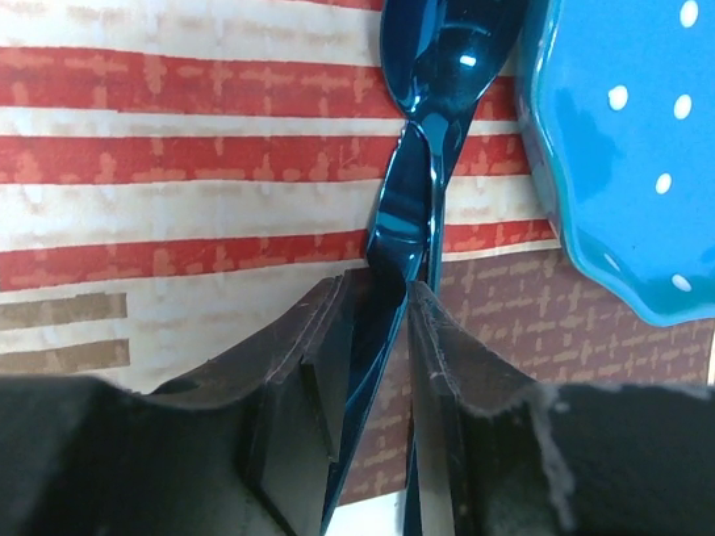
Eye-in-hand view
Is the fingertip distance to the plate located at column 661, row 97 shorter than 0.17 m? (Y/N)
Y
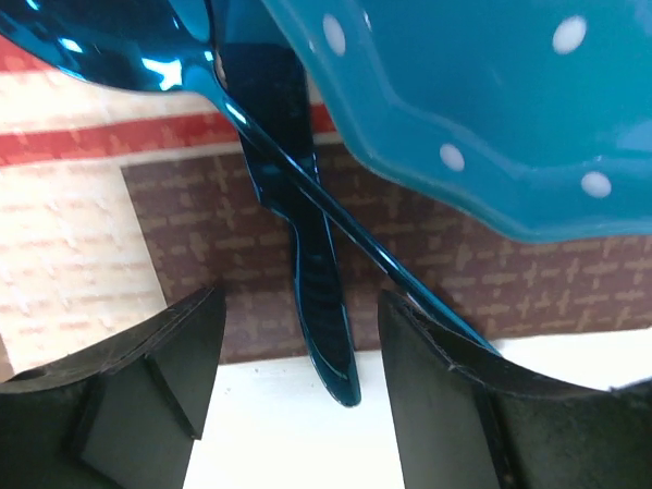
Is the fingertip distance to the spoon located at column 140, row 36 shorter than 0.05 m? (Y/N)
N
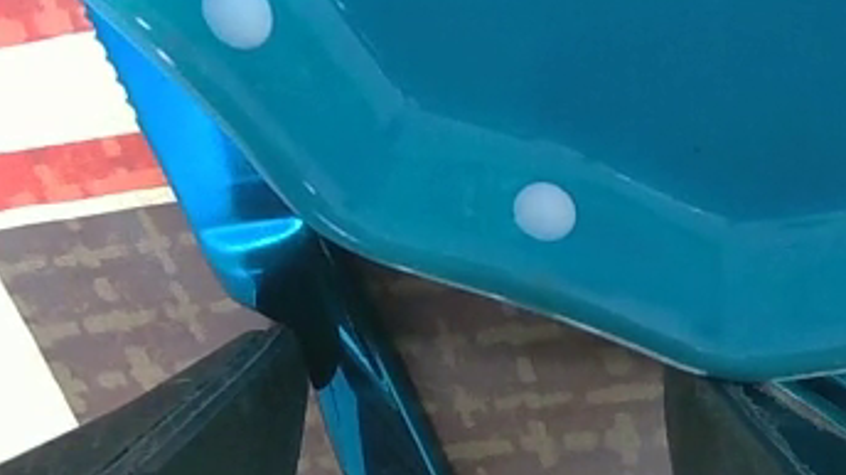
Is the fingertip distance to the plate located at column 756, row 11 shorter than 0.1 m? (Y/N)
Y
